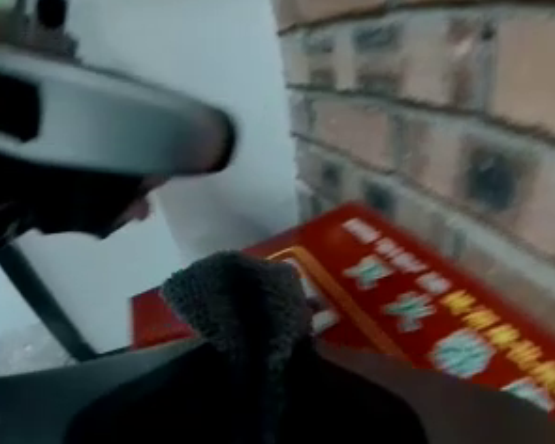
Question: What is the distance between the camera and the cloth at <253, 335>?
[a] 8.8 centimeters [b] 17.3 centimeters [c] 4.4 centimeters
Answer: [a]

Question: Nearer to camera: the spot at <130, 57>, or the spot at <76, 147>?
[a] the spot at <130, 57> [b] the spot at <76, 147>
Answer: [b]

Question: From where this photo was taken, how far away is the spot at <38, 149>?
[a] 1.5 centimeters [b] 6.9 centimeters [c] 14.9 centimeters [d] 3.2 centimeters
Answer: [b]

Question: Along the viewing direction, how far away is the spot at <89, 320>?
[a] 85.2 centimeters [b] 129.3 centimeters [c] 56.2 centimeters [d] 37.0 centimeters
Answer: [c]

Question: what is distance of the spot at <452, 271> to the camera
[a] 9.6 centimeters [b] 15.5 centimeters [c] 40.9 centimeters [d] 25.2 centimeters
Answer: [b]

